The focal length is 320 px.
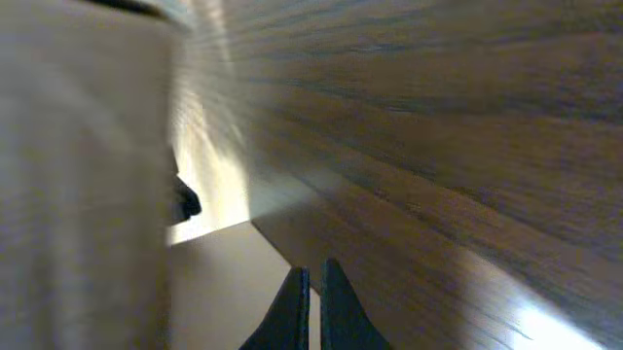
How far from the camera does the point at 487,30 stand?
6.7 centimetres

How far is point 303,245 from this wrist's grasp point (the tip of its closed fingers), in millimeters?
80

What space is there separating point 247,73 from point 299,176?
0.072 meters

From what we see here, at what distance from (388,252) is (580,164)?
6.7cm

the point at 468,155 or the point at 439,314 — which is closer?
the point at 468,155

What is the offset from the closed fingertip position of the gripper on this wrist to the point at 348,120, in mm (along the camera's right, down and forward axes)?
(15, -55, 21)

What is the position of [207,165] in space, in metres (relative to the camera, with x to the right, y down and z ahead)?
(-0.111, -0.009, 0.347)

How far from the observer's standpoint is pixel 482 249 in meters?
0.082

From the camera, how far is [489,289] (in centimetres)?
8.3

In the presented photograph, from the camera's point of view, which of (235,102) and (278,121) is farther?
(235,102)

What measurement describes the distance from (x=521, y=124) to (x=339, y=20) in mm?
67

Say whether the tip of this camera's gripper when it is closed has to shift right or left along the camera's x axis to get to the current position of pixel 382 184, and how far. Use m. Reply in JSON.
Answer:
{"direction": "right", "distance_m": 0.026}

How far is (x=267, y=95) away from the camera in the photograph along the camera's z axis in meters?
0.171

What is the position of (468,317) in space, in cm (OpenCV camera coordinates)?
(4.7, 4.2, 9.1)

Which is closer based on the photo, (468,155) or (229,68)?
(468,155)

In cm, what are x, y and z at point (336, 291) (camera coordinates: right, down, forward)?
(0.7, 2.8, 7.5)

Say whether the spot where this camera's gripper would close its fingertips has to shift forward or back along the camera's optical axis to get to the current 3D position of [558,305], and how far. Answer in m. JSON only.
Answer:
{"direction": "back", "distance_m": 0.026}

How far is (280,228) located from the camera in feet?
0.652

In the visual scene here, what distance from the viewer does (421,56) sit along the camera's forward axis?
0.083 m

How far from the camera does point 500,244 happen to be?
77mm

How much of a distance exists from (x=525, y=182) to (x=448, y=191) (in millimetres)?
20

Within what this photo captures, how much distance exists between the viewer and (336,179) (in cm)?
13.2

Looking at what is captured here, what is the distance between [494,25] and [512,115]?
0.019 metres

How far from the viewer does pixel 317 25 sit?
117mm

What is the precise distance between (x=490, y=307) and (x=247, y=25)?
6.50 inches

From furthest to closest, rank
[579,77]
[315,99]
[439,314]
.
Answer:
[315,99], [439,314], [579,77]

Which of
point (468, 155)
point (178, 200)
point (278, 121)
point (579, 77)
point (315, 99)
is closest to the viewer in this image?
point (579, 77)
